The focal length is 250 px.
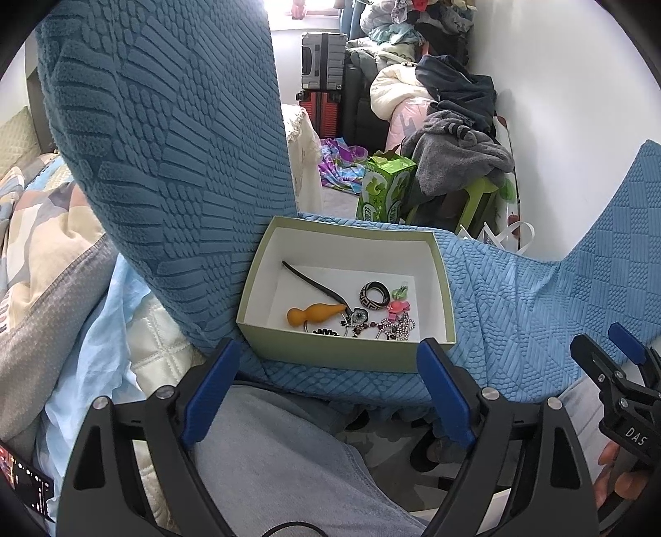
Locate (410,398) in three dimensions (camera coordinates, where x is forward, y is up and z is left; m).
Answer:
(0.306, -0.174, -0.114)

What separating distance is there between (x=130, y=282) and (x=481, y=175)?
34.08 inches

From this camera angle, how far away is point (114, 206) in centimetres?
10.4

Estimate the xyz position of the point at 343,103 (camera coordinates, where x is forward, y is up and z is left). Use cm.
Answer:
(130.1, 102.7, -9.7)

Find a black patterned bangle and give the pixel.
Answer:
[375, 293]

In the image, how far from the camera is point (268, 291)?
37.3cm

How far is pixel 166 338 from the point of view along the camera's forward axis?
0.209 meters

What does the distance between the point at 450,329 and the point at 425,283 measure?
11.8cm

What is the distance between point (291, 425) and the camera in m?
0.231

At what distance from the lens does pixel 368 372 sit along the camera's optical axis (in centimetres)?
32.8

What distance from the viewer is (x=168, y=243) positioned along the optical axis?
15.7cm

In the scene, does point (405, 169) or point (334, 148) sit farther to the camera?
point (334, 148)

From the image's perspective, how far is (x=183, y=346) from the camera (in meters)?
0.222

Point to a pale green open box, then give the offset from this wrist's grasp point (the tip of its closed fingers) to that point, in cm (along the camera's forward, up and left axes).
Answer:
[331, 351], offset (14.7, -5.5, -0.5)

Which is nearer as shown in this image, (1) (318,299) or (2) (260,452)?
(2) (260,452)

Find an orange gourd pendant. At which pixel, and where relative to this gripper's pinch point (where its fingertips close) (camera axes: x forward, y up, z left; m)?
(315, 314), offset (0.231, -0.025, 0.017)

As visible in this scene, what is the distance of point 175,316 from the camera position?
197 mm

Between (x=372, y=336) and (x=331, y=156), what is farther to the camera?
(x=331, y=156)

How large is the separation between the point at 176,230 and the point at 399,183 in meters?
0.857

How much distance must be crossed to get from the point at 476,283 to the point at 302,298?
0.320 m
